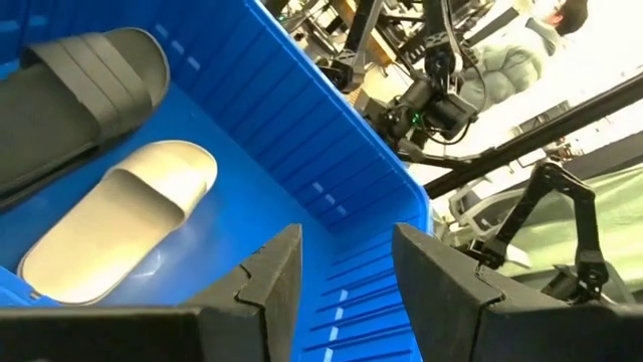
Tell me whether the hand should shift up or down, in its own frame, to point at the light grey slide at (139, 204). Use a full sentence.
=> To aim directly at the light grey slide at (139, 204), the end effector must shift, in its own frame, down.
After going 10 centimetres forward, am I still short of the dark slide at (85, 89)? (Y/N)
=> Y
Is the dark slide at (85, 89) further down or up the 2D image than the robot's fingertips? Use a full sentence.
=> The dark slide at (85, 89) is further up in the 2D image.
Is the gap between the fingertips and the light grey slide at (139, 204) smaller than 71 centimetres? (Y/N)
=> Y
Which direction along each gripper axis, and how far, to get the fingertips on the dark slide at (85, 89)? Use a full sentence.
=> In the end effector's frame, the offset from the fingertips to the dark slide at (85, 89) is 230 millimetres to the left, 35 millimetres up and 211 millimetres forward.
